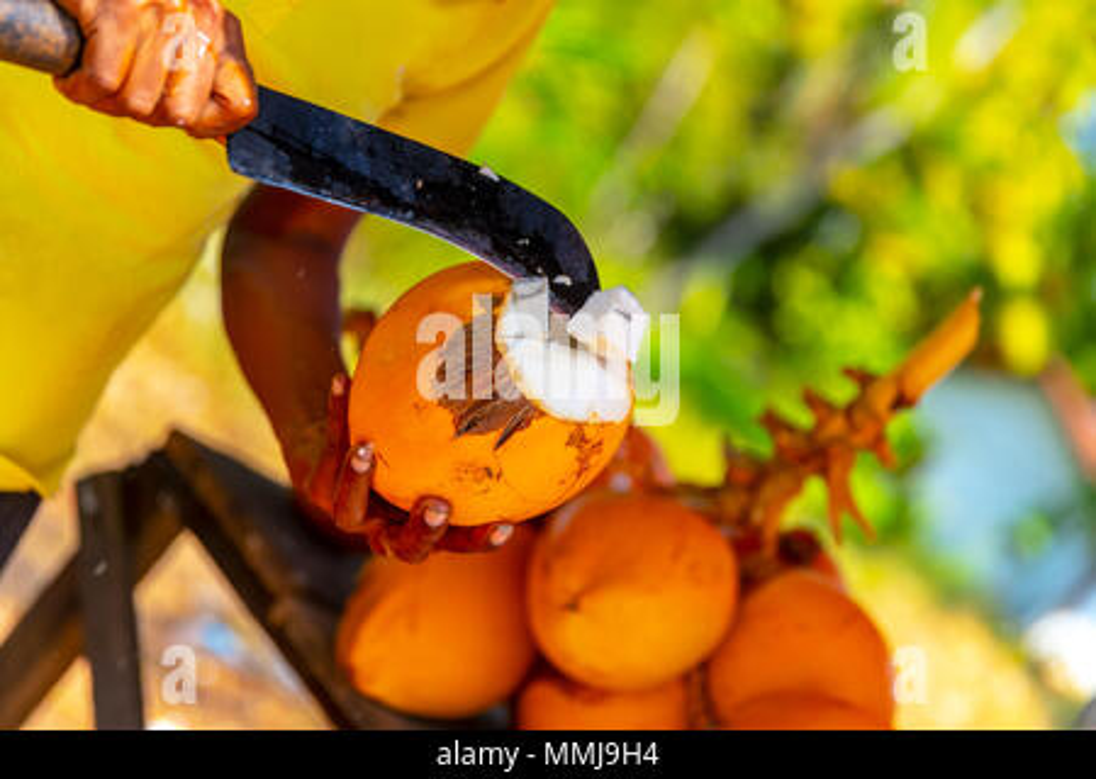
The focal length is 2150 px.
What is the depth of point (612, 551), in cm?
147.7
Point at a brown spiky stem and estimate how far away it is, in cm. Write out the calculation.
Location: (831, 439)
Edges: (722, 524), (977, 324)
Span in pixels = sqrt((977 - 722)^2 + (524 - 324)^2) = 324 px
Actual span: about 23.4 cm
Depth = focal length * actual span / span in pixels = 2150 * 23.4 / 324 = 155.3 cm
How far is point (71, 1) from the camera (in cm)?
105.2
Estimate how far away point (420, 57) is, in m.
1.420
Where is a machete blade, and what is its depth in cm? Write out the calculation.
Location: (415, 191)
Edges: (244, 127), (595, 268)
Span in pixels = sqrt((595 - 244)^2 + (268 - 127)^2) = 378 px
Actual span: about 20.1 cm
Depth = focal length * actual span / span in pixels = 2150 * 20.1 / 378 = 114.3 cm
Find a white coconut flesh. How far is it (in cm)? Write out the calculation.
Location: (571, 351)
Edges: (500, 317), (632, 380)
Span in pixels = sqrt((632 - 500)^2 + (380 - 317)^2) = 146 px
Actual span: about 8.1 cm
Depth = focal length * actual span / span in pixels = 2150 * 8.1 / 146 = 119.3 cm
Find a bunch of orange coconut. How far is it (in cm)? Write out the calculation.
Location: (610, 539)
Edges: (351, 427), (878, 631)
Span in pixels = sqrt((878 - 351)^2 + (631 - 427)^2) = 565 px
Actual span: about 39.8 cm
Depth = focal length * actual span / span in pixels = 2150 * 39.8 / 565 = 151.5 cm
